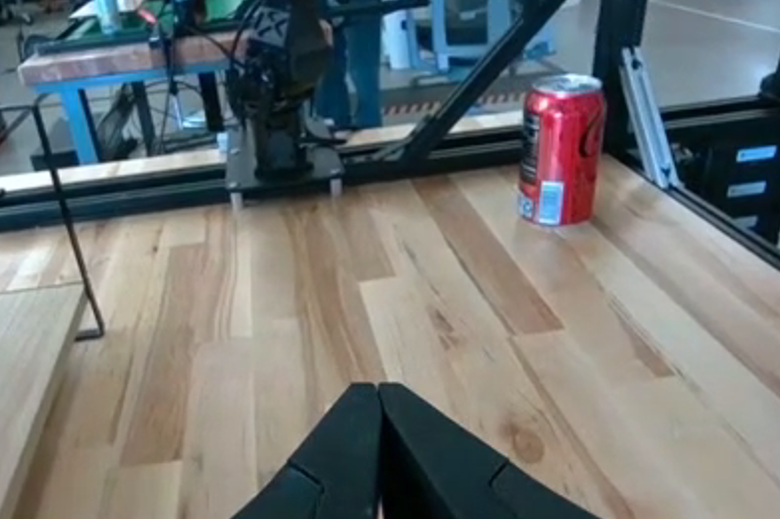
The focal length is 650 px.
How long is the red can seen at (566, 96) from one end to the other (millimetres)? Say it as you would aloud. one hundred twenty-six millimetres
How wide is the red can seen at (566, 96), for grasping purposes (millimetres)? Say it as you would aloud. sixty-two millimetres
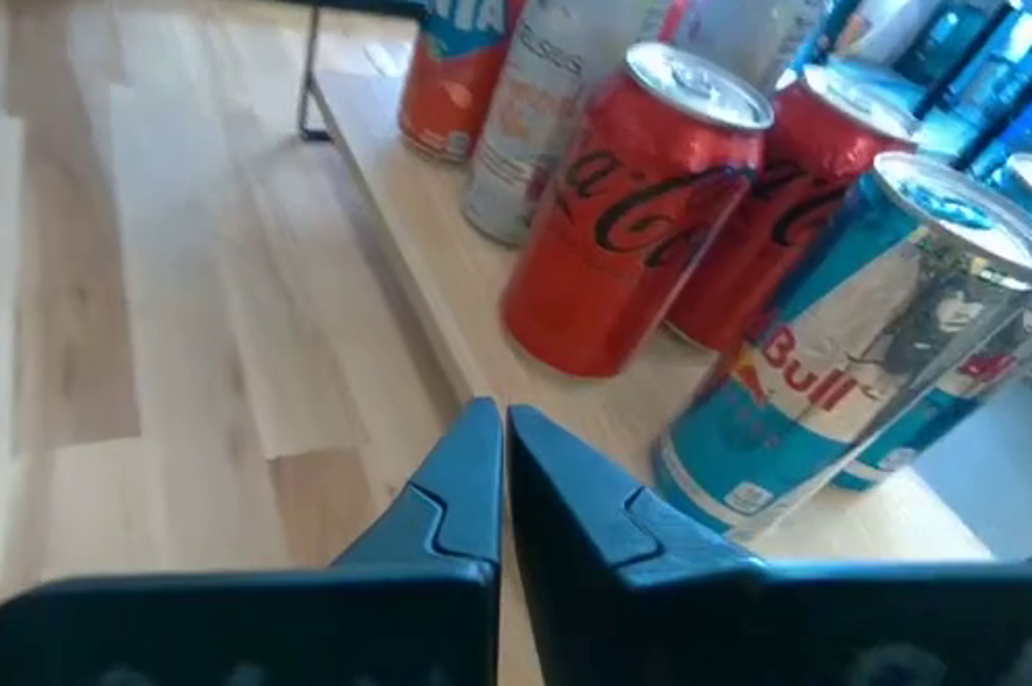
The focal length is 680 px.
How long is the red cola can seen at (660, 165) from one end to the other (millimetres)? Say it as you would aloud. one hundred twenty-eight millimetres
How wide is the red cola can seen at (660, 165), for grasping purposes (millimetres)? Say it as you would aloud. fifty-seven millimetres
